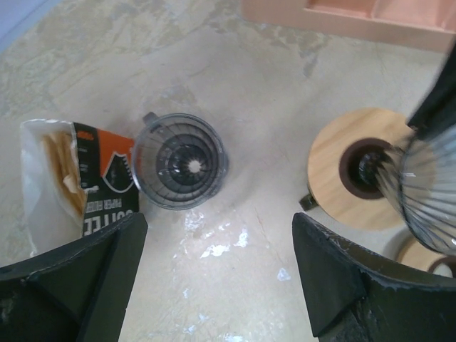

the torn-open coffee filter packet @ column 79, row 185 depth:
262 mm
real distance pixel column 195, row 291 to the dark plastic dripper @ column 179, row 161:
177 mm
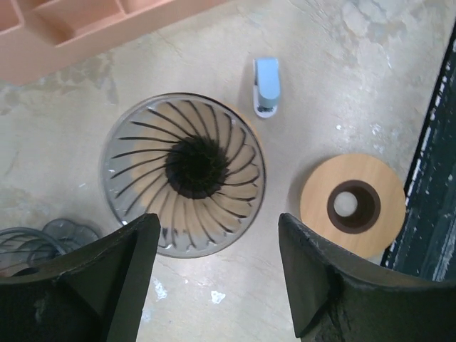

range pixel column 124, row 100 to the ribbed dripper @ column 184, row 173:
154 mm
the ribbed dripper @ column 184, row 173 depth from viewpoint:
245 mm
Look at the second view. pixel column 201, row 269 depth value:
338 mm
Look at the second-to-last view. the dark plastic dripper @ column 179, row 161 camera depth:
370 mm
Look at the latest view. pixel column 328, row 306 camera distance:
74 mm
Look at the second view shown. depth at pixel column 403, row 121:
332 mm
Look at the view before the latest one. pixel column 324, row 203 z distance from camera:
270 mm
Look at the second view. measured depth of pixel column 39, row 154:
337 mm
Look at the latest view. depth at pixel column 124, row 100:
335 mm
